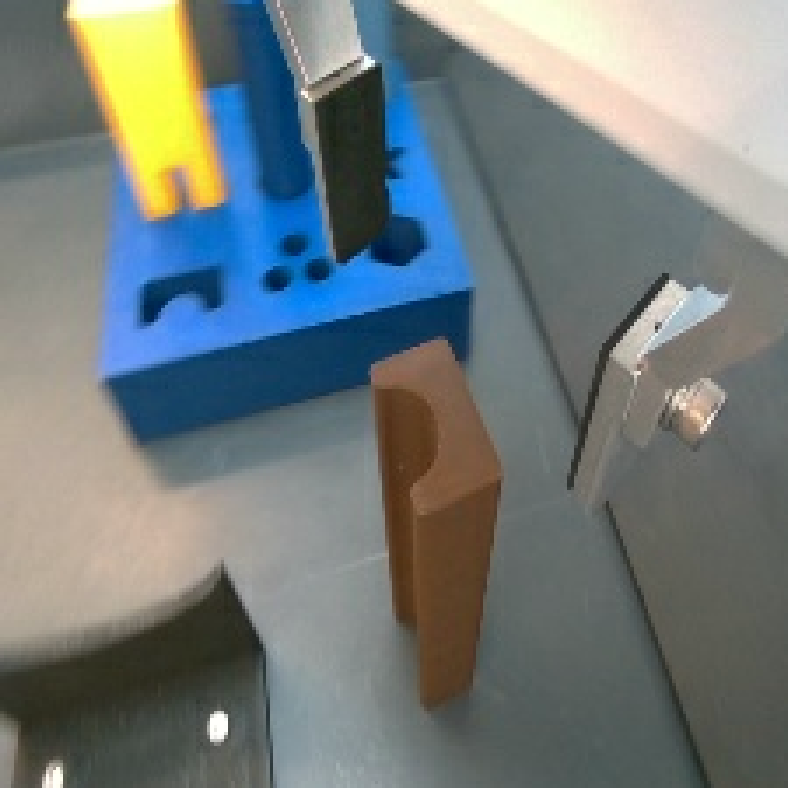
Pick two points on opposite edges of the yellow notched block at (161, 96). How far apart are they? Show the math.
Physical size ~ 5.9 cm
Edge pixels: (103, 110), (202, 88)
Apparent size = sqrt((202 - 103)**2 + (110 - 88)**2) = 101 px
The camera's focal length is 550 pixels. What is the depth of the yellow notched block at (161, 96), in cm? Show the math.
Depth = focal length * physical size / apparent size = 550 * 5.9 / 101 = 32.1 cm
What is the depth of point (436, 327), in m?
0.363
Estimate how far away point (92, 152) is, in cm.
49.6
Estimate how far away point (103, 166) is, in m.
0.487
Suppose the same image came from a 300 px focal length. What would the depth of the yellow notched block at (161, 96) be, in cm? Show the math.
Depth = focal length * physical size / apparent size = 300 * 5.9 / 101 = 17.5 cm
